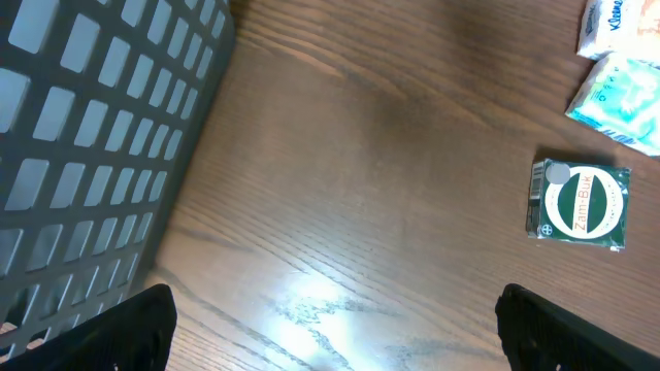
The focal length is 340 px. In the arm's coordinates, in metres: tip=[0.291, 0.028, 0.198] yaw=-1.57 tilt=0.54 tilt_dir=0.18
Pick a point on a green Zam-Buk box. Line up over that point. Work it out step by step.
Green Zam-Buk box: at (579, 191)
Spot straight below the gripper: (355, 241)
Gap right in the image: about 0.173 m
Gap up in the image: about 0.044 m
Image right, in the arm's axes = (cos(yaw), sin(yaw)) = (cos(-1.57), sin(-1.57)) = (0.001, -1.000)
Image up, in the arm's axes = (-sin(yaw), cos(yaw)) = (1.000, 0.001)
Move = gap right * image right + gap up * image up = 0.173 * (0.001, -1.000) + 0.044 * (1.000, 0.001) = (0.044, -0.173) m
New position = tip + move = (0.291, 0.028) + (0.044, -0.173) = (0.335, -0.145) m
Distance to move = sqrt(0.044^2 + (-0.173)^2) = 0.179 m
Lined up before the move (within 0.02 m)? 0.179 >= 0.02, so no
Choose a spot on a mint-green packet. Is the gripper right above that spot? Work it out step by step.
Mint-green packet: at (615, 104)
Spot straight below the gripper: (355, 241)
Gap right in the image: about 0.198 m
Gap up in the image: about 0.110 m
Image right, in the arm's axes = (cos(yaw), sin(yaw)) = (cos(-1.57), sin(-1.57)) = (0.001, -1.000)
Image up, in the arm's axes = (-sin(yaw), cos(yaw)) = (1.000, 0.001)
Move = gap right * image right + gap up * image up = 0.198 * (0.001, -1.000) + 0.110 * (1.000, 0.001) = (0.110, -0.198) m
New position = tip + move = (0.291, 0.028) + (0.110, -0.198) = (0.401, -0.170) m
Distance to move = sqrt(0.110^2 + (-0.198)^2) = 0.227 m
Lined up (within 0.02 m)? 0.227 >= 0.02, so no
